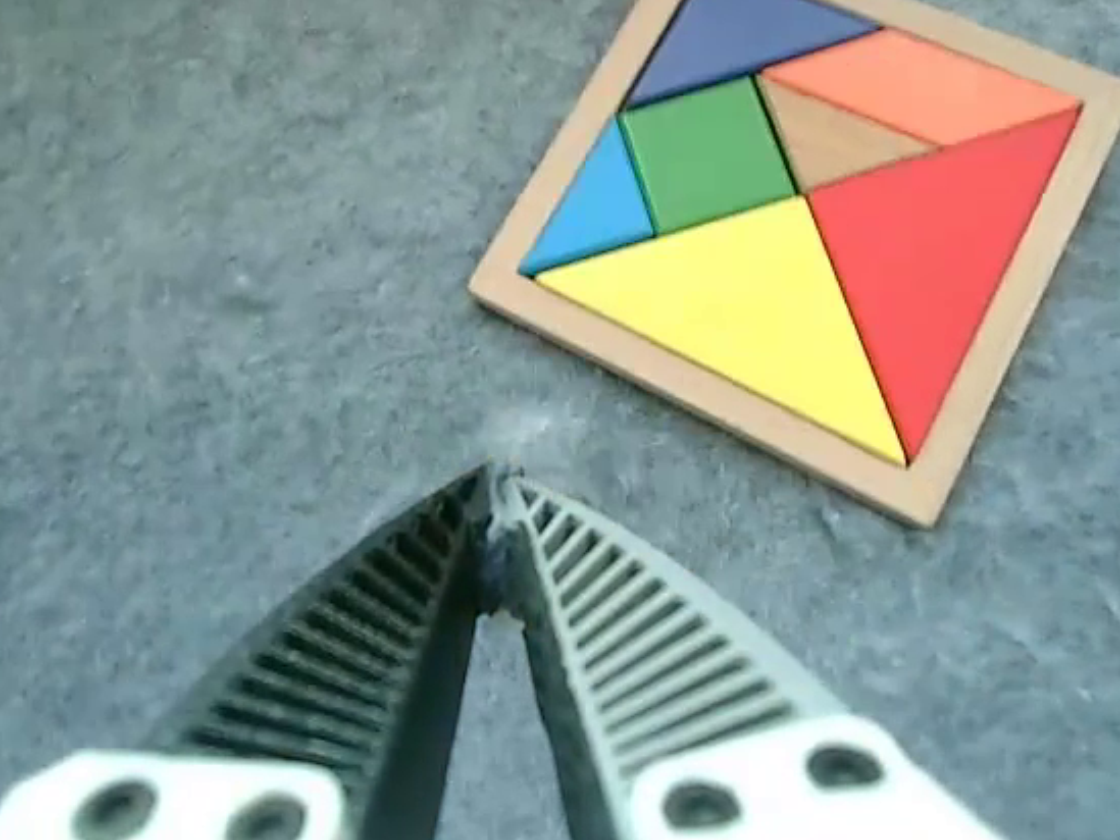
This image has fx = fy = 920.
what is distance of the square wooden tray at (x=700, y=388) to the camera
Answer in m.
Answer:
0.22 metres, roughly.
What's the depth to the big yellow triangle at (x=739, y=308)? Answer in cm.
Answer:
22 centimetres.
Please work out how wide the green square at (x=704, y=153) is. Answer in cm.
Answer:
Close to 3 centimetres.
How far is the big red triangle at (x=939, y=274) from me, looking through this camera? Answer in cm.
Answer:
It's roughly 21 centimetres from the lens.
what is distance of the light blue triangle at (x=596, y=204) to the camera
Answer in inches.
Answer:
I'd say 9 inches.
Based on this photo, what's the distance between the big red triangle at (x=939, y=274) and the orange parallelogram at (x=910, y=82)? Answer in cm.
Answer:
The distance is about 5 centimetres.
